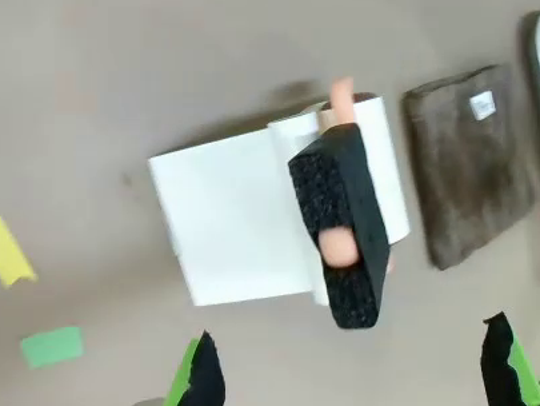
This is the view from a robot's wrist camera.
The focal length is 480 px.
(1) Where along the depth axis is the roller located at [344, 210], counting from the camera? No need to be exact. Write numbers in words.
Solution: nineteen centimetres
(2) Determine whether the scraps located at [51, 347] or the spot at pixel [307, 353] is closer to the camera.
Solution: the scraps located at [51, 347]
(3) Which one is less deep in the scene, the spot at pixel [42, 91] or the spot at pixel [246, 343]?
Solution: the spot at pixel [42, 91]
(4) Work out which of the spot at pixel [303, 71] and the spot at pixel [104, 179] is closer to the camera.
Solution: the spot at pixel [104, 179]
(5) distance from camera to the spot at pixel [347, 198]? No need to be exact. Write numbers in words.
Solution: nineteen centimetres
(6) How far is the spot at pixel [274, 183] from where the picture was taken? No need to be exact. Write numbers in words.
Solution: twenty-eight centimetres
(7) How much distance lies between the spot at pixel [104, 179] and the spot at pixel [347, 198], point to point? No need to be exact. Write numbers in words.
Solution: seventeen centimetres
